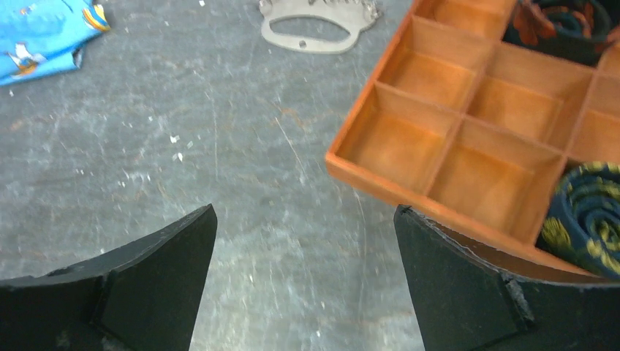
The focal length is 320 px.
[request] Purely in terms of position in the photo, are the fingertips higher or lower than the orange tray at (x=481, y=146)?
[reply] lower
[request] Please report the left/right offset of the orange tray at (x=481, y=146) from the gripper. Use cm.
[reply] 16.4 to the right
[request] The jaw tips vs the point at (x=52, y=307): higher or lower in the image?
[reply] higher
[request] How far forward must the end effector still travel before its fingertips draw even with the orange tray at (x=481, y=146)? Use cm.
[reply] 12.7
